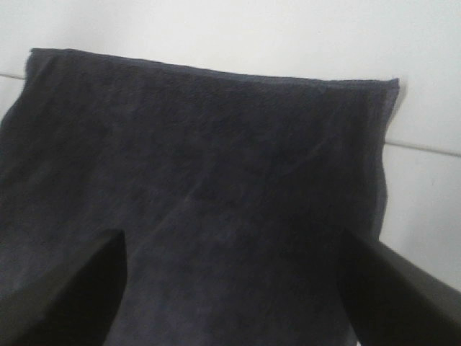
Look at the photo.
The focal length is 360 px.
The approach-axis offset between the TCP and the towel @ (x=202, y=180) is 0.122 m.
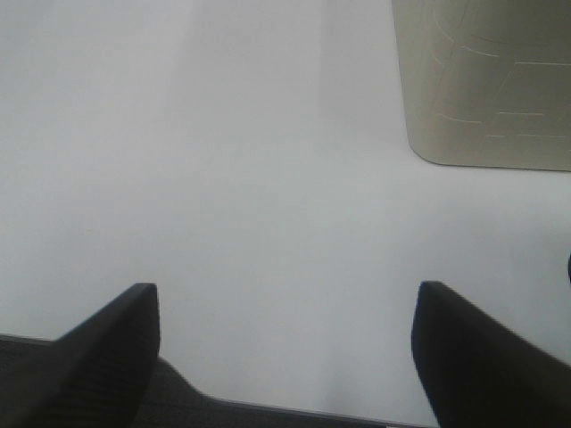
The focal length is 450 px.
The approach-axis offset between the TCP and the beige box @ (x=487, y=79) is 0.239 m.
